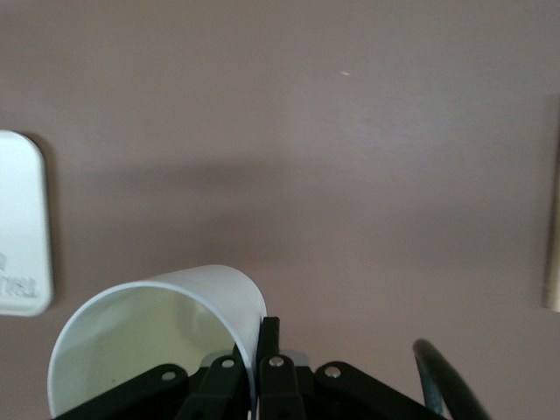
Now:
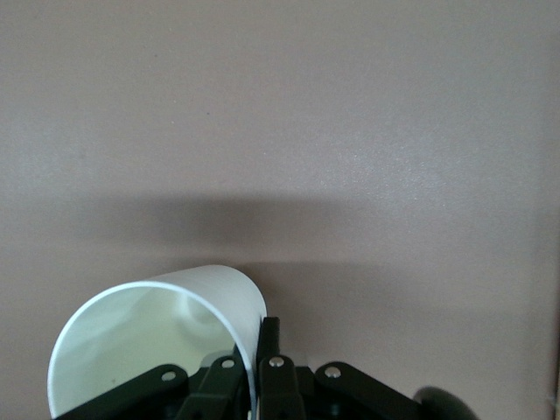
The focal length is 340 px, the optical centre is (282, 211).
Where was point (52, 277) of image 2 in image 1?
[274, 250]
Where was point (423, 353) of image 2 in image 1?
[482, 269]
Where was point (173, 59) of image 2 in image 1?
[339, 123]
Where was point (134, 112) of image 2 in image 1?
[317, 154]
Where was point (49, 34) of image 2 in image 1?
[263, 112]
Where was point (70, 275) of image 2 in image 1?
[284, 248]
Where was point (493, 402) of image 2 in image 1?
[518, 290]
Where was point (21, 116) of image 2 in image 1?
[249, 161]
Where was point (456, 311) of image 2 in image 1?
[498, 246]
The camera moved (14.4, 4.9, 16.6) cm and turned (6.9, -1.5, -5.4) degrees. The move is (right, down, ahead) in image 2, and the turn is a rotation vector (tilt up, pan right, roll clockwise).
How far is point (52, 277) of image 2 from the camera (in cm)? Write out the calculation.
Match in image 1: (274, 250)
Lens distortion: small
With the camera's turn undone = (274, 250) rotated by (-6.9, 1.5, 5.4) degrees = (277, 292)
Disparity in x = 277 - 52 = 225 px
Pixels from centre = 277 - 282 = -5 px
Depth = (focal length * move right - pixels from centre * move ahead) / disparity = (340 * 14.4 - (-5) * 16.6) / 225 = (4896 - (-83)) / 225 = 4979 / 225 = 22.1 cm
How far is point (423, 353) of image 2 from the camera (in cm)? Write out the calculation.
Match in image 1: (482, 269)
Lens distortion: small
With the camera's turn undone = (482, 269) rotated by (-6.9, 1.5, 5.4) degrees = (492, 334)
Disparity in x = 492 - 423 = 69 px
Pixels from centre = 492 - 282 = 210 px
Depth = (focal length * move right - pixels from centre * move ahead) / disparity = (340 * 14.4 - 210 * 16.6) / 69 = (4896 - 3486) / 69 = 1410 / 69 = 20.4 cm
